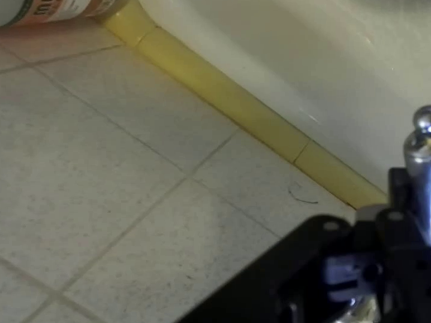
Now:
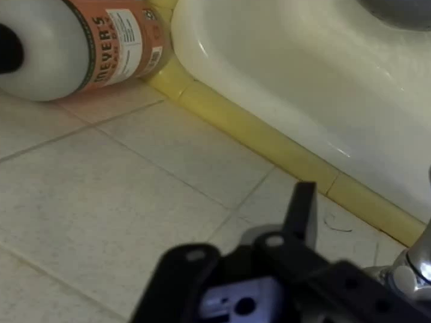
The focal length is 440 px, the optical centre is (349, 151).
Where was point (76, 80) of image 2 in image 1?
[11, 9]
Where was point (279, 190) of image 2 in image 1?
[242, 155]
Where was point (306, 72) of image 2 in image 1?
[282, 30]
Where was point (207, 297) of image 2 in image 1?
on the gripper
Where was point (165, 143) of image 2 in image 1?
[116, 92]
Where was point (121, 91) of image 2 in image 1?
[70, 31]
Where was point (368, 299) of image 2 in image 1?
on the gripper
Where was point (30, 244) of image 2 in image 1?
out of view
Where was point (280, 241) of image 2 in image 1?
on the gripper
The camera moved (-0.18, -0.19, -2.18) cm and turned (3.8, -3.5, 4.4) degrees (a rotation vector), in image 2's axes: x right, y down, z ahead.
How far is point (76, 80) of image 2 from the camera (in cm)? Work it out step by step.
In image 1: (11, 9)
Lens distortion: small
Without the rotation = (11, 9) rotated by (-3.8, 3.5, -4.4) degrees = (49, 70)
Parallax in x = 49 − 76 = -27 px
Pixels from centre = 49 − 349 = -300 px
Depth = (focal length × move right − pixels from centre × move ahead) ÷ parallax = (440 × (-0.18) − (-300) × (-2.18)) ÷ (-27) = (-79.2 − 654) ÷ (-27) = -733.2 ÷ (-27) = 27.2 cm
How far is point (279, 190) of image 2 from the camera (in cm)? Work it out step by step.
In image 1: (242, 155)
Lens distortion: small
Without the rotation = (242, 155) rotated by (-3.8, 3.5, -4.4) degrees = (271, 191)
Parallax in x = 271 − 279 = -8 px, too small to triangulate
Depth by eye ≈ 35.2 cm
